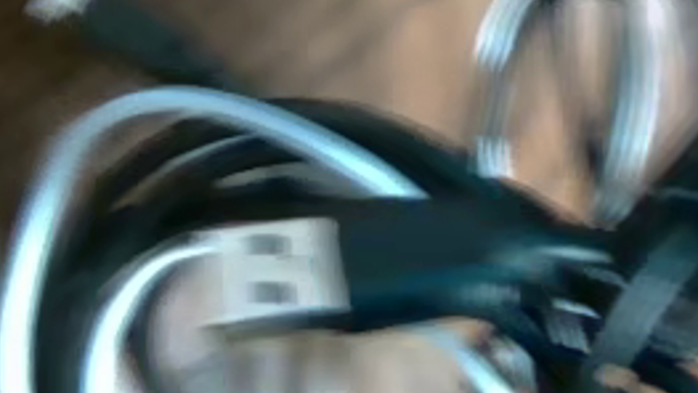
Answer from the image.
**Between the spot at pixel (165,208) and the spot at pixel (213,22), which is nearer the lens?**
the spot at pixel (165,208)

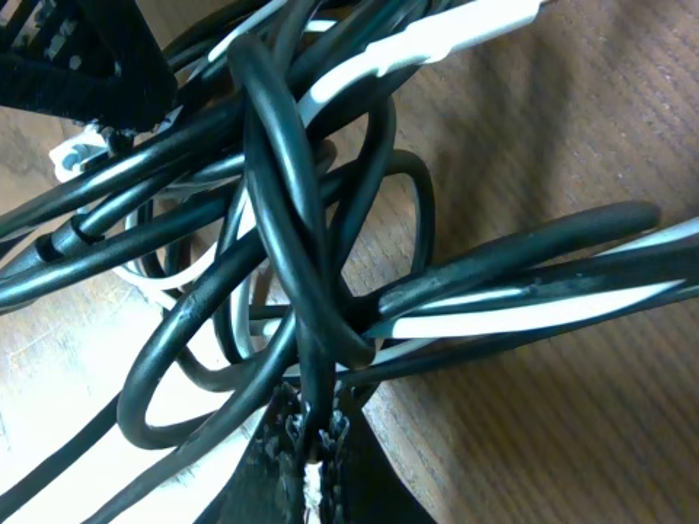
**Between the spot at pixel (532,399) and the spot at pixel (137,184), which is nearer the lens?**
the spot at pixel (137,184)

